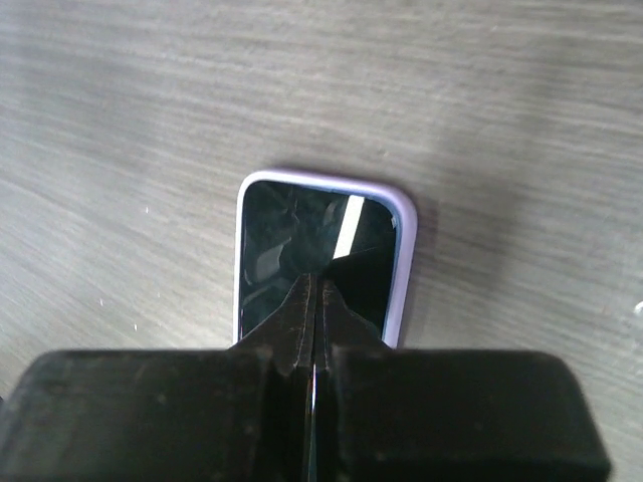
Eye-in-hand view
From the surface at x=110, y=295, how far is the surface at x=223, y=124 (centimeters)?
roughly 14.5 centimeters
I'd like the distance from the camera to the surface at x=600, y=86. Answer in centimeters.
It's about 11.1 centimeters away.
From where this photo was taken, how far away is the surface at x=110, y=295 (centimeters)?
Approximately 24.9 centimeters.
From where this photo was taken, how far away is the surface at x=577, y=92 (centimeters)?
I'd estimate 11.3 centimeters.
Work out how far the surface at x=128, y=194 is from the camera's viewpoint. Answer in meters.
I'd say 0.221 meters.
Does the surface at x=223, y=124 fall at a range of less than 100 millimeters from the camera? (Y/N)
N
